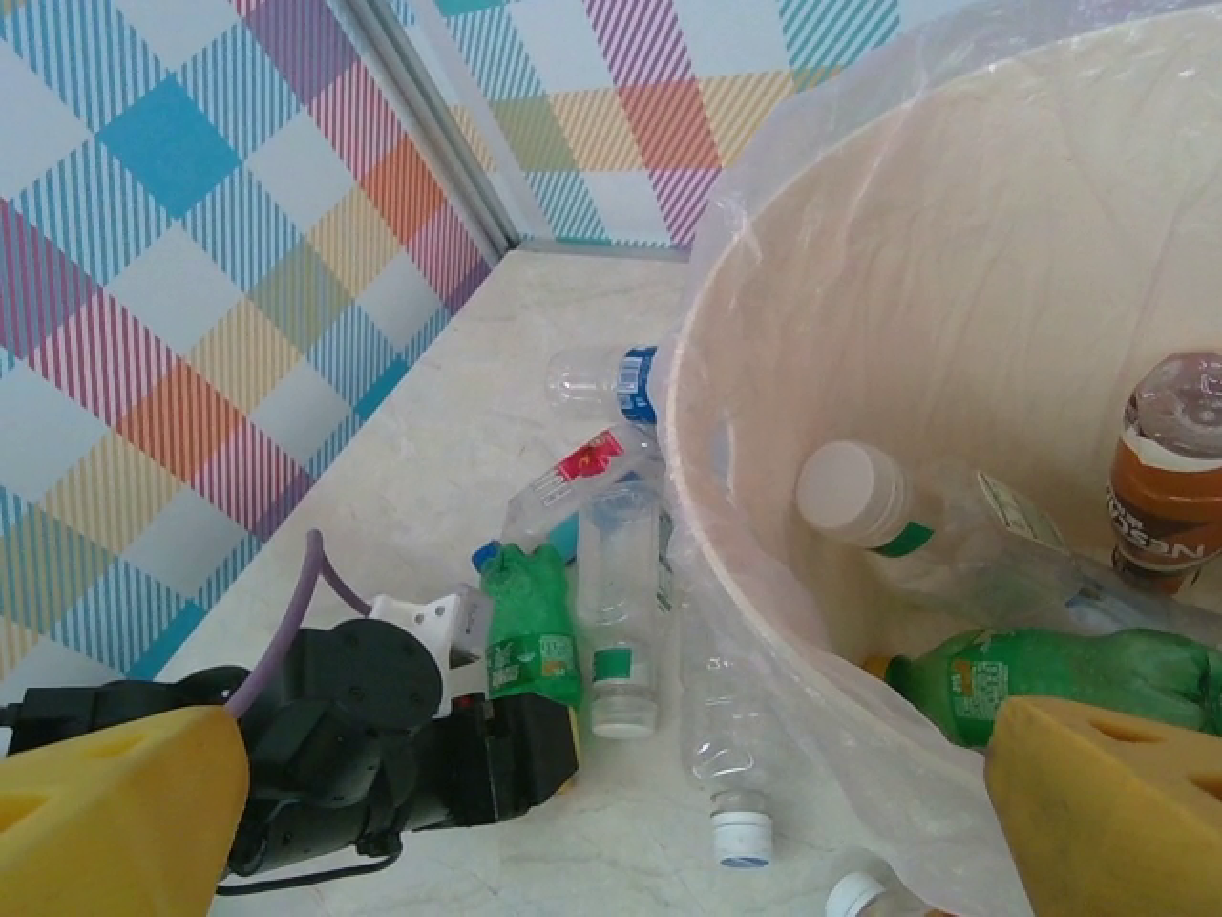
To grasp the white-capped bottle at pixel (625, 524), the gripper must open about 2.4 inches.
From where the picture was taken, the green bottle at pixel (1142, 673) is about 12.3 inches away.
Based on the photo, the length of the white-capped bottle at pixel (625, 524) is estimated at 6.7 inches.
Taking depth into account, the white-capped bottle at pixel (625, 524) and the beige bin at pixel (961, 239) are 10.8 inches apart.
